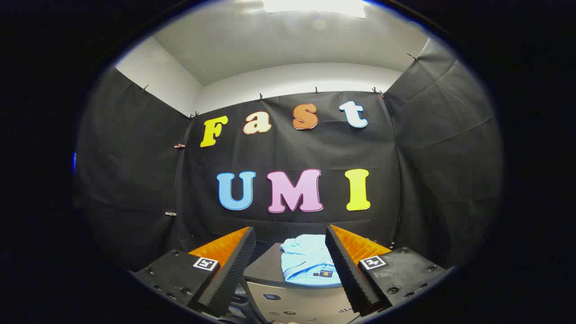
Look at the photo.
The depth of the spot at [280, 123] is 109 cm.
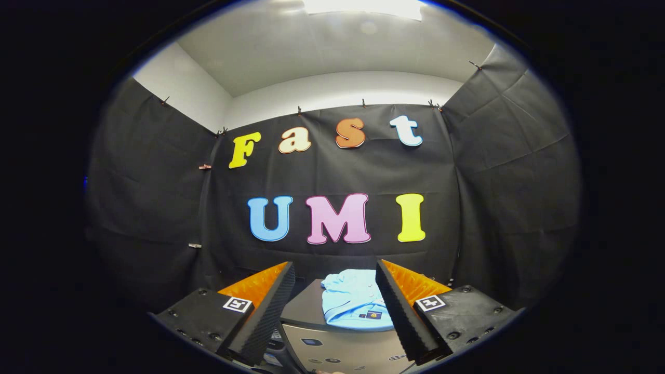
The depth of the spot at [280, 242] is 93 cm.
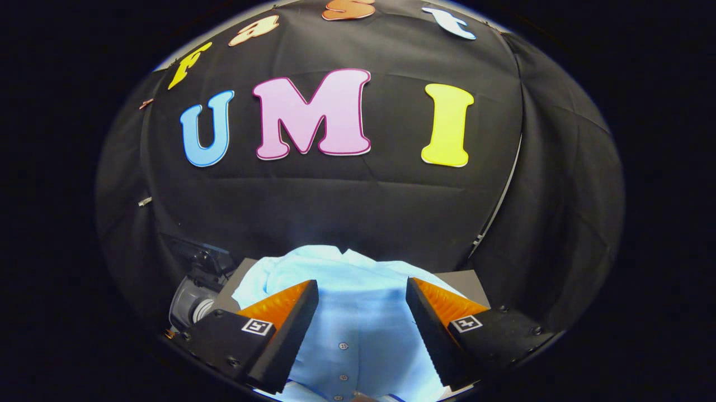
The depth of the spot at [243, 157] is 49 cm.
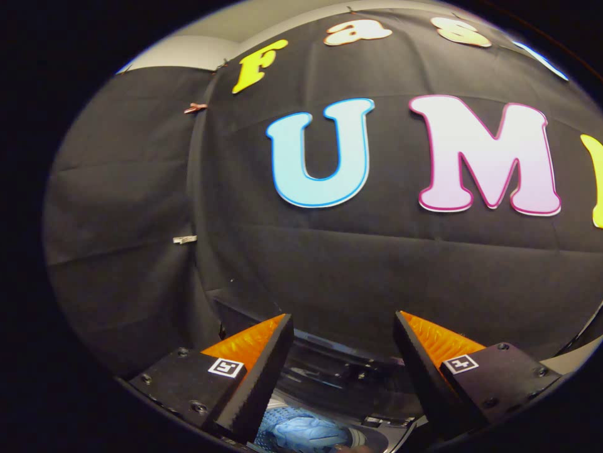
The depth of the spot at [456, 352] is 6 cm.
